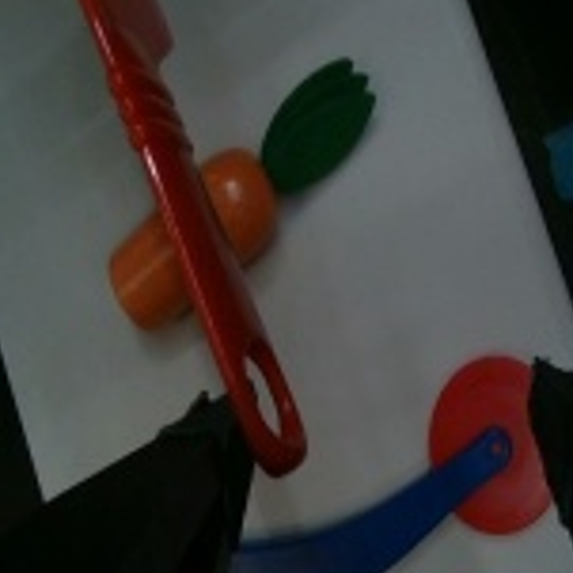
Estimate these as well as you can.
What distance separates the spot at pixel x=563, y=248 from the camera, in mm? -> 264
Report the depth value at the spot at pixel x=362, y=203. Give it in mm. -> 295
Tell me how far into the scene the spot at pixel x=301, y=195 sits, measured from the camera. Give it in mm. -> 305
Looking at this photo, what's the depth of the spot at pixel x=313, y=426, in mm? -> 296
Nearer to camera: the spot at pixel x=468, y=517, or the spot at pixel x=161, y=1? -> spot at pixel x=468, y=517
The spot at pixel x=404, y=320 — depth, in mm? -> 285
